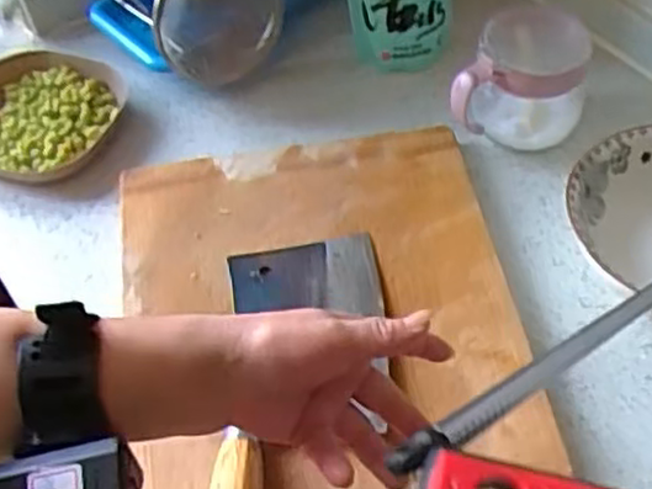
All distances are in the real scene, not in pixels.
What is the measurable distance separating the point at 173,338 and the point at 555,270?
339 millimetres

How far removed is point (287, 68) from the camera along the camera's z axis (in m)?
0.811

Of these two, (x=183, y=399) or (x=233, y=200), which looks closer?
(x=183, y=399)

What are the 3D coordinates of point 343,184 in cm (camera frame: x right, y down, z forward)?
(1.4, -4.9, 69.3)

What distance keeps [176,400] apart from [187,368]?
0.022 m

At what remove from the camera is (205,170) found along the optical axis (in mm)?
706

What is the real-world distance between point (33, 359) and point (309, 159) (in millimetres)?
351

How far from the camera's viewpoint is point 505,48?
686 millimetres

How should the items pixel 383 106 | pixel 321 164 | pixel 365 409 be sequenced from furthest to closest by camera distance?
pixel 383 106, pixel 321 164, pixel 365 409

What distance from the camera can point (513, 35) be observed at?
68.5cm

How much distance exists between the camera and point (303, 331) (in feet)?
1.412

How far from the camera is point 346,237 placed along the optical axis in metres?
0.652

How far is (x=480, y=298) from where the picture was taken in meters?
0.615

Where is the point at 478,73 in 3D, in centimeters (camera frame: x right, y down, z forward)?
(12.1, -13.5, 66.8)

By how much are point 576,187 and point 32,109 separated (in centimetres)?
47.4

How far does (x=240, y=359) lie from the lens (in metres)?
0.426

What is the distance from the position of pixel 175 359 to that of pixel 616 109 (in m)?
0.505

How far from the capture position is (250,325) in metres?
0.437

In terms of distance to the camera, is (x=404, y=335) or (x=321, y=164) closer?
(x=404, y=335)

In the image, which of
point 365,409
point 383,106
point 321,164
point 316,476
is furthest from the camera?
point 383,106

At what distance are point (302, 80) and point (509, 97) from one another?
201 mm

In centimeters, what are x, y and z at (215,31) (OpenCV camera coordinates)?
(-9.5, -18.3, 74.4)

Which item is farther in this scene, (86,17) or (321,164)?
(86,17)
